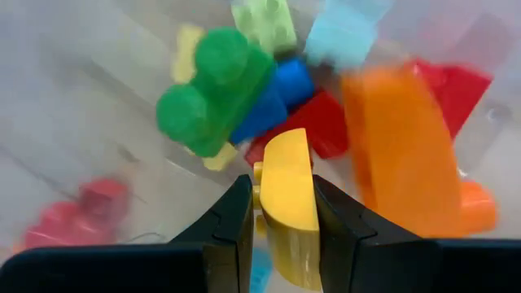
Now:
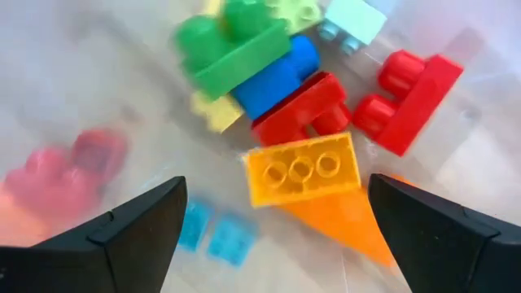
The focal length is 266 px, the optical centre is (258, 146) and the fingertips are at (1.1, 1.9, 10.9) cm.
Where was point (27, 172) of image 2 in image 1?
[44, 227]
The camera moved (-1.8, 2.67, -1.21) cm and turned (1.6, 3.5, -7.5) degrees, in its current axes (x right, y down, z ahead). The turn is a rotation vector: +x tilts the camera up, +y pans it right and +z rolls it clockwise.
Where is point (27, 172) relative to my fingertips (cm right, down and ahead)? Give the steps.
Same point in image 1: (44, 227)
Lens distortion: small
Without the rotation = (44, 227) rotated by (-1.6, -3.5, 7.5) degrees = (4, 208)
Parallax in y = 208 - 172 = 36 px
Pixels from centre = 208 - 146 = 62 px
Depth = (focal length * move down - pixels from centre * move ahead) / parallax = (266 * 2.67 - 62 * (-1.21)) / 36 = (710.22 - (-75.02)) / 36 = 785.24 / 36 = 21.8 cm
Right of the camera: about -19.2 cm
Down from the camera: about 2.1 cm
From the fingertips = (right, down, depth) - fingertips = (-19.2, 2.1, 21.8) - (1.1, 1.9, 10.9) = (-20.3, 0.2, 10.9) cm
Would the fingertips close on that exact spot? no
